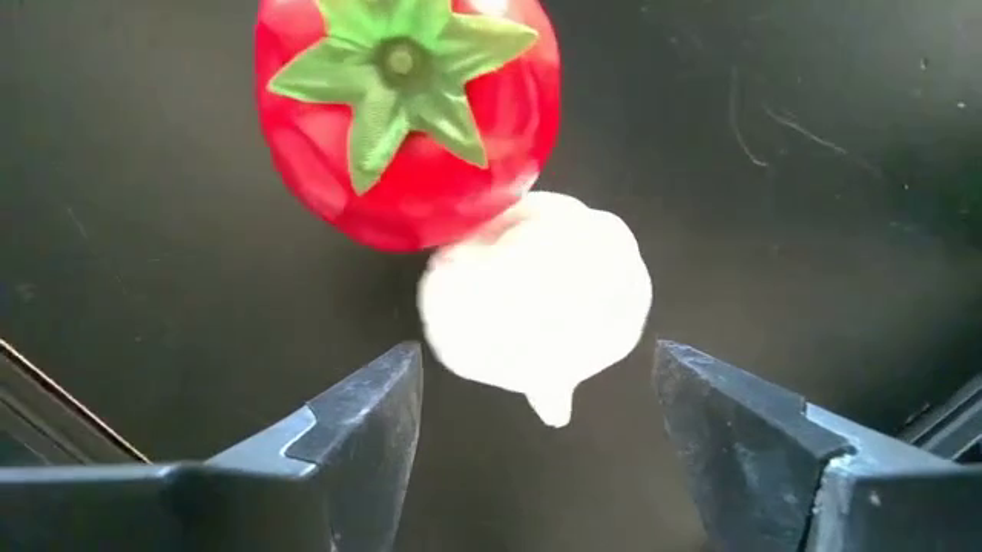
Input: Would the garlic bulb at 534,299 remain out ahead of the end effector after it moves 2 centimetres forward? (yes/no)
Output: no
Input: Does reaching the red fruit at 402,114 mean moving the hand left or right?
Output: left
